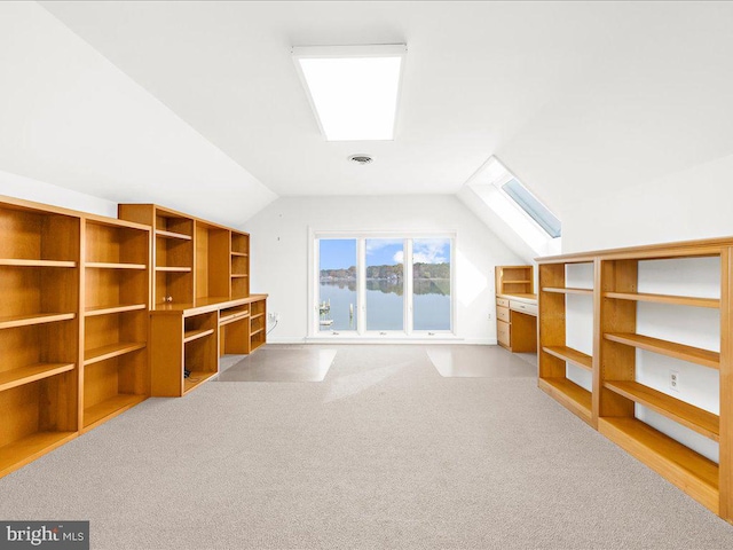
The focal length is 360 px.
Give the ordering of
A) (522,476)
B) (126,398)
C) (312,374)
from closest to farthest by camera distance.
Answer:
(522,476)
(126,398)
(312,374)

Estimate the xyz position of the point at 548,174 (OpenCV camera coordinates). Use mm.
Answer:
(1831, -1011, 3590)

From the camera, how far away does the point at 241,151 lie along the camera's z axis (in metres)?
3.88

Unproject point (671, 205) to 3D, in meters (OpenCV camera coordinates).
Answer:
(2.18, -0.49, 2.54)

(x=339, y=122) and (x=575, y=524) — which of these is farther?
(x=339, y=122)

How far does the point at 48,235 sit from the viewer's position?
2.61m

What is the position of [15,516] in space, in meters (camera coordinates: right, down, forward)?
(-1.71, 1.17, 1.73)

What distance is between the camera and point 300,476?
2078 millimetres

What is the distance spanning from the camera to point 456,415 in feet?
9.74

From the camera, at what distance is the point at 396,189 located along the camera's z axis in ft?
18.7

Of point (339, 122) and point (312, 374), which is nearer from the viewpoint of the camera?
point (339, 122)

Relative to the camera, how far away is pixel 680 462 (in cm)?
204

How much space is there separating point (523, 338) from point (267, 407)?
13.1 ft

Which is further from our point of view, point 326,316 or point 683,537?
point 326,316

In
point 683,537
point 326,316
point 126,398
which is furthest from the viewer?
point 326,316

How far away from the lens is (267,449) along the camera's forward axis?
2.39 metres

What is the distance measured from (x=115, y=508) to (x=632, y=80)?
3.67 metres

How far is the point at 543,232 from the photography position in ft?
17.0

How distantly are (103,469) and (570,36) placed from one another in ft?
12.0

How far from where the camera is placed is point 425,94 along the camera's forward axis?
2.65 metres

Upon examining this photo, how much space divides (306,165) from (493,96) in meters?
2.43

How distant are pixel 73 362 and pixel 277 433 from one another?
1568 mm

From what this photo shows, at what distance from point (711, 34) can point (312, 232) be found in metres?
5.19
